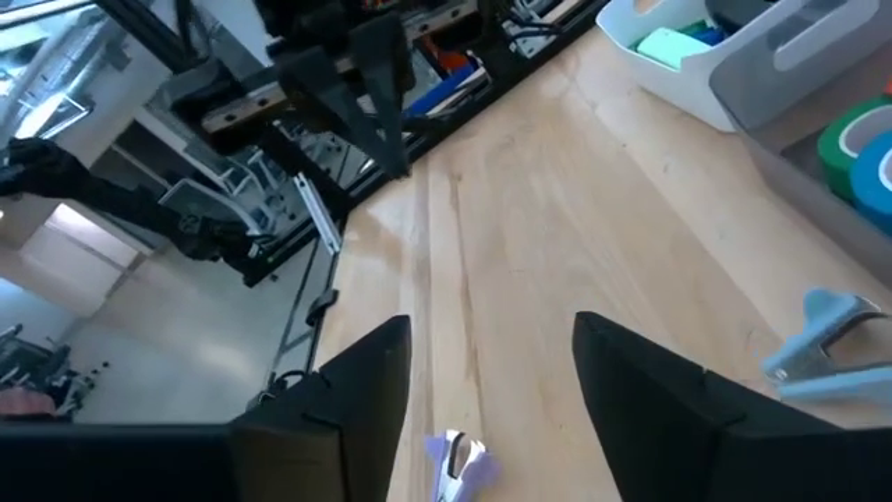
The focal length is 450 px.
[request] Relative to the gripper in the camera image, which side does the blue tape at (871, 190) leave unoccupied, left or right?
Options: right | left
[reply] left
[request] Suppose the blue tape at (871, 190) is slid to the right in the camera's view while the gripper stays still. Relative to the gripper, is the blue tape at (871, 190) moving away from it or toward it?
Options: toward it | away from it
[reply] away from it
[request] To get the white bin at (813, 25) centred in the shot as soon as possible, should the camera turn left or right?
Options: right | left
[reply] right
